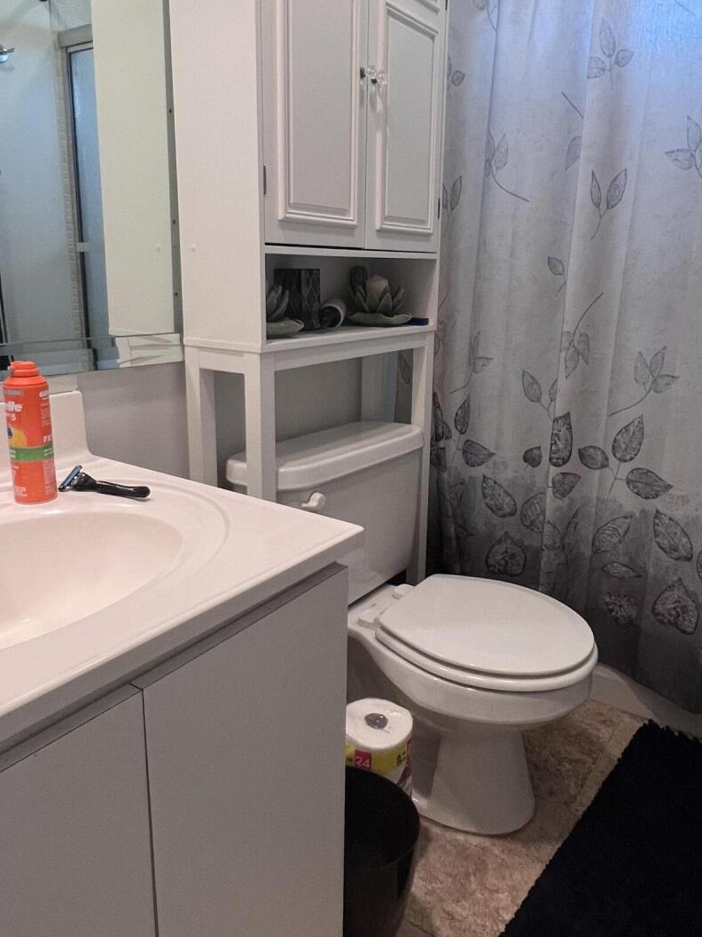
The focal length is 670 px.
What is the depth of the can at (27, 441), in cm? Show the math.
Endpoints: (22, 361), (36, 504)
Physical size ≈ 18.4 cm
Size in pixels = sqrt((36 - 22)^2 + (504 - 361)^2) = 144 px
Distance = focal length * physical size / size in pixels = 670 * 18.4 / 144 = 85.6 cm
